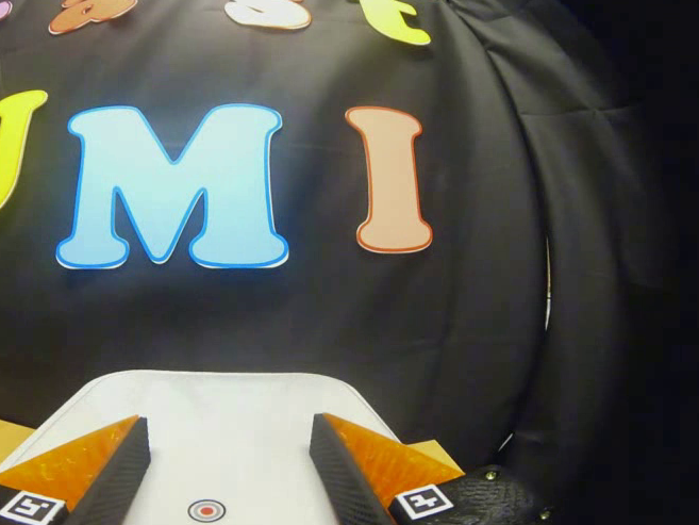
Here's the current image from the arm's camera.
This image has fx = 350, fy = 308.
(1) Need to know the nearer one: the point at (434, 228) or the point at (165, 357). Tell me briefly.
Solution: The point at (165, 357) is closest.
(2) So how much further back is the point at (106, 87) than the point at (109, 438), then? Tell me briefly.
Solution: Around 30.1 cm deeper.
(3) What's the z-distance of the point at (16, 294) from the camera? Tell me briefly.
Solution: Its depth is about 33.5 cm.
